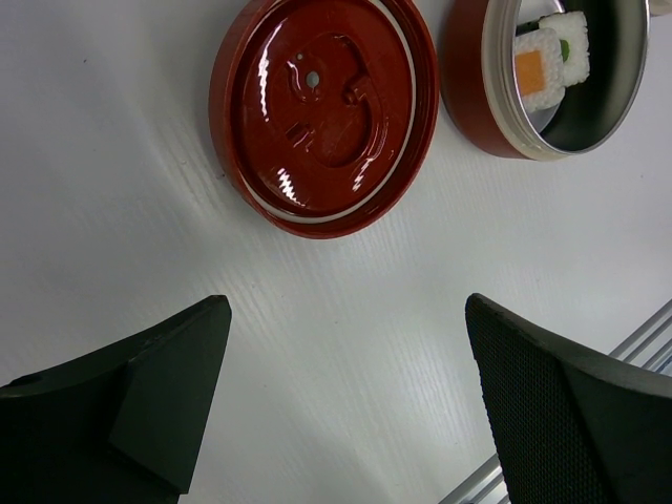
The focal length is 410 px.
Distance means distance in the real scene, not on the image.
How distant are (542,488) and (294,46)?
6.68 inches

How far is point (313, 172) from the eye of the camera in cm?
19.6

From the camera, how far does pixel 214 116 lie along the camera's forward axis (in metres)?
0.160

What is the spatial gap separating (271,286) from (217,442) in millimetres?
92

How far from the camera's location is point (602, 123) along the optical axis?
0.243m

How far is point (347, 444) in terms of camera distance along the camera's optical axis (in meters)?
0.266

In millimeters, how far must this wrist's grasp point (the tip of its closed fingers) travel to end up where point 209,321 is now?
47

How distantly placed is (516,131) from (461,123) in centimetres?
3.6

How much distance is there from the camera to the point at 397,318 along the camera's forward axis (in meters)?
0.263

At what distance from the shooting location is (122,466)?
81 millimetres

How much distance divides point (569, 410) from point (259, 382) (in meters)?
0.179

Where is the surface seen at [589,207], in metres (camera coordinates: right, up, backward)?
(0.201, 0.037, -0.330)

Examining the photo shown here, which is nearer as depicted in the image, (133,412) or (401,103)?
(133,412)

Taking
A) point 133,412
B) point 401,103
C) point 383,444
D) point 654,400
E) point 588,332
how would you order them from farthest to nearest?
point 588,332, point 383,444, point 401,103, point 133,412, point 654,400

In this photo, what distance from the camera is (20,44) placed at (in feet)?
0.496

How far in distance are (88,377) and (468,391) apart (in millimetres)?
287

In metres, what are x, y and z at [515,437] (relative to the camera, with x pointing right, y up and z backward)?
(0.045, -0.048, -0.105)

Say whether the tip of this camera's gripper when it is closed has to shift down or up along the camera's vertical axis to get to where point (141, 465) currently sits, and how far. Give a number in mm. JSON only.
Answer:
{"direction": "down", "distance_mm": 27}

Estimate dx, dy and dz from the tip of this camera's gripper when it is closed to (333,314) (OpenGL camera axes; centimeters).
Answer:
(-0.6, -1.7, -9.1)

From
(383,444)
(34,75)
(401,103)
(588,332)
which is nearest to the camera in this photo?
(34,75)

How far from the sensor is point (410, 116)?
21.7 cm

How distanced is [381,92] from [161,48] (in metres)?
0.101

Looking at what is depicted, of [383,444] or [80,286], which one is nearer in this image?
[80,286]

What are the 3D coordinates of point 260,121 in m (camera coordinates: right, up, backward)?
(-0.033, 0.055, -0.171)

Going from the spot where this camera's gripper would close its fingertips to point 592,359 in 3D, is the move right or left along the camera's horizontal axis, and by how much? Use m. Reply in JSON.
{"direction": "right", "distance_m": 0.052}

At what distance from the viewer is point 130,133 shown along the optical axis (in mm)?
173

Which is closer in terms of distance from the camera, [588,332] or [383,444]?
[383,444]
